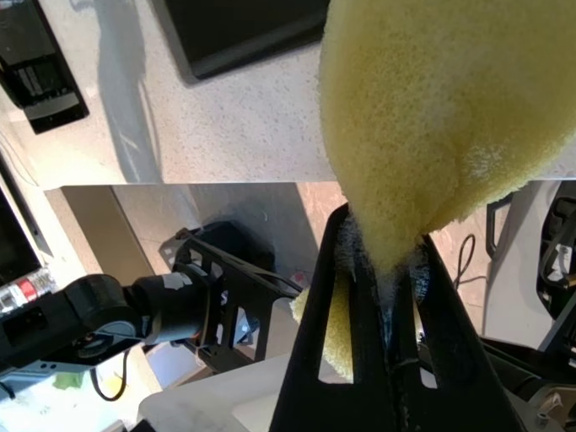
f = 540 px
For this image, determine the depth of the spot at column 18, row 275. Answer: 143.5 centimeters, roughly.
how far behind the spot at column 163, row 81, depth-wise, is the spot at column 293, row 251? Answer: Around 161.2 centimeters deeper.
Tell me how far into the scene the spot at column 247, row 379 sits, measured from the camera. Answer: Roughly 42.5 centimeters from the viewpoint.
Depth estimate for the spot at column 558, row 309, please. Answer: The camera is 104.0 centimeters from the spot at column 558, row 309.
How far from the camera would you say the spot at column 502, row 240 is? Answer: About 109.6 centimeters from the camera.
